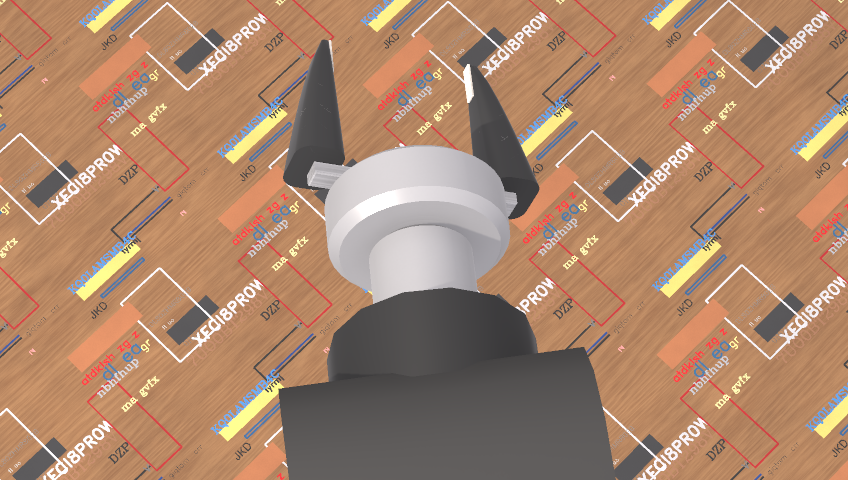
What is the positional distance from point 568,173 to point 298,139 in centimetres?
108.2

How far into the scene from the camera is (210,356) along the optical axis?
204.9 cm

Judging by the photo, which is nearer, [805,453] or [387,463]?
[387,463]

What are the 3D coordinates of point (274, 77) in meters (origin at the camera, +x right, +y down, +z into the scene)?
(-0.120, -0.131, 2.129)

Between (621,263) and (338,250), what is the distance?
106.6cm

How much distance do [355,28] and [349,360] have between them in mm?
1191

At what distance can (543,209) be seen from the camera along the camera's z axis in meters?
2.091

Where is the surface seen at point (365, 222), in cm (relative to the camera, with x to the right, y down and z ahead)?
(-2.2, -0.7, 101.3)

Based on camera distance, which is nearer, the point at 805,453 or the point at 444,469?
the point at 444,469

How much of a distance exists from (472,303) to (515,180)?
9.8 centimetres

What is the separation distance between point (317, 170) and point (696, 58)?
1142 mm

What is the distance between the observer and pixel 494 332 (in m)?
0.968

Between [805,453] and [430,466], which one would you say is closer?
[430,466]

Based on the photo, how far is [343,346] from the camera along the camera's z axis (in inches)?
38.59

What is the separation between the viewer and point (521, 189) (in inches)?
41.77

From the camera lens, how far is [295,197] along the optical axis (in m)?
2.094

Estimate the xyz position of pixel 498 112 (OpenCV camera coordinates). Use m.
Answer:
(0.030, -0.052, 1.080)

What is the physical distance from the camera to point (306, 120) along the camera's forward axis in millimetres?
1038

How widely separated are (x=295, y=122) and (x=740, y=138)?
1.104m

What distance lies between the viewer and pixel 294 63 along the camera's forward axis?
7.000 ft

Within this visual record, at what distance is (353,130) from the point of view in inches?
83.22
